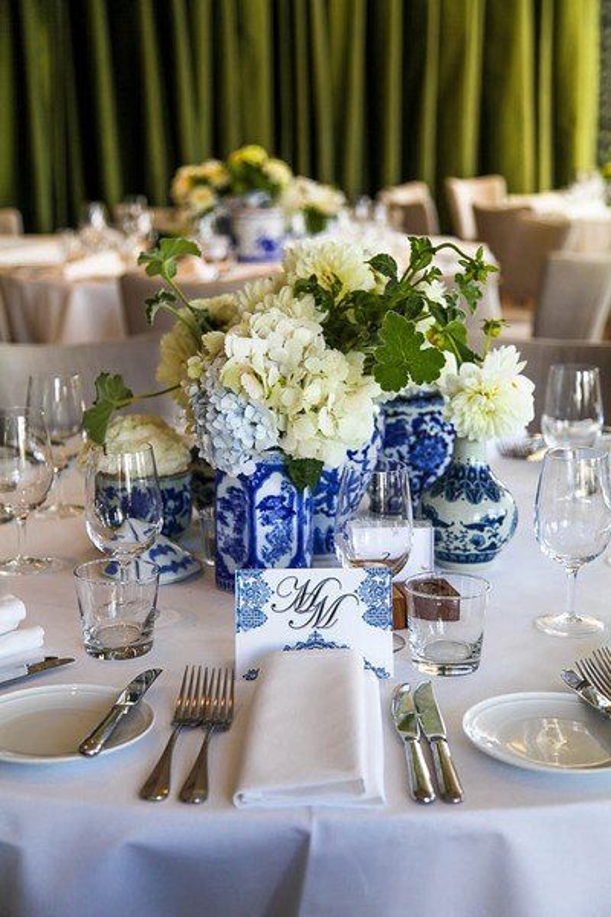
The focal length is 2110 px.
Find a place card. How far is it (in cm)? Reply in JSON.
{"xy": [313, 615], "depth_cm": 203.9}
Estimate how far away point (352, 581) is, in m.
2.03
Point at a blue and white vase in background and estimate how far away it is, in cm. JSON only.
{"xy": [261, 521], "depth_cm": 222.8}
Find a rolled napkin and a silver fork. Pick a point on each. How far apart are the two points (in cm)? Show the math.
Rolled napkin: pixel (313, 734), depth ≈ 184.9 cm
Silver fork: pixel (210, 725), depth ≈ 191.8 cm
Offset across the image ≈ 9.4 cm
Depth offset = 191.8 − 184.9 = 6.9 cm
Distance = √(offset across the image² + depth offset²) = √(9.4² + 6.9²) = 11.7 cm
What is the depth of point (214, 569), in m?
2.32
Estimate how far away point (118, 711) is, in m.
1.92
